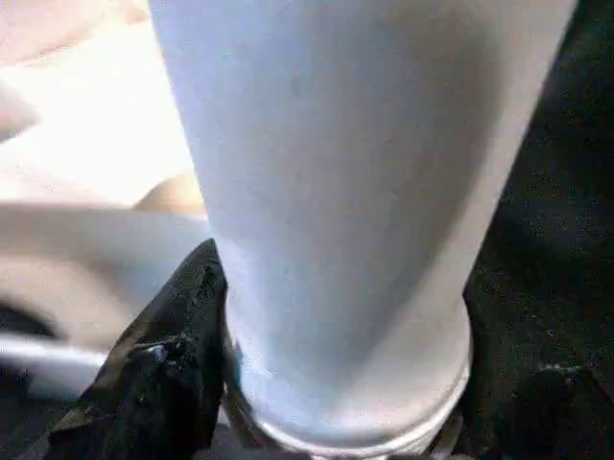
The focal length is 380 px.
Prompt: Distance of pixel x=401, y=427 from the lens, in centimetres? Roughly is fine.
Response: around 7 centimetres

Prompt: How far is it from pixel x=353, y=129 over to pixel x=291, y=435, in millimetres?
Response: around 66 millimetres

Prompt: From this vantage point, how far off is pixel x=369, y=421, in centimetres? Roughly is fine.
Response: around 7 centimetres

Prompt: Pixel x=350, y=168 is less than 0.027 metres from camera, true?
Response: no

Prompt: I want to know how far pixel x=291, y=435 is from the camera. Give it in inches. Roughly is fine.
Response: around 3 inches

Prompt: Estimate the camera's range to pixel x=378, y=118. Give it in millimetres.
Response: around 39 millimetres

